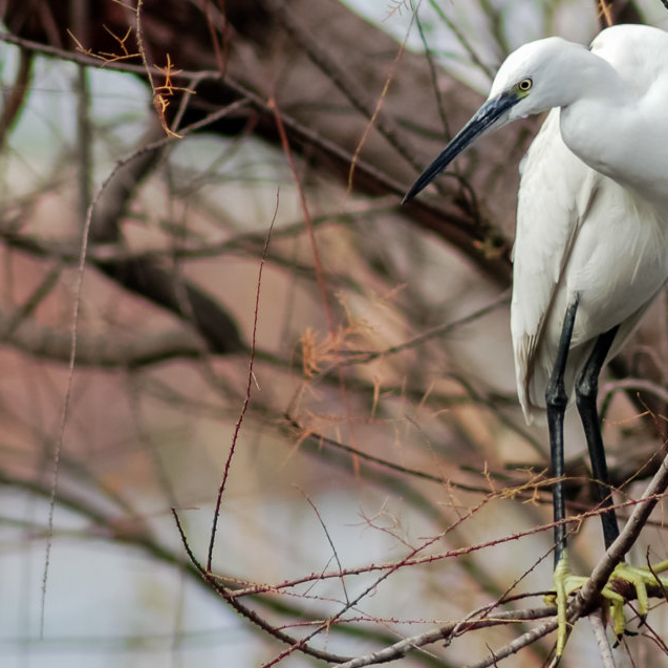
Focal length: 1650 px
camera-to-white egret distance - 43.1 inches.
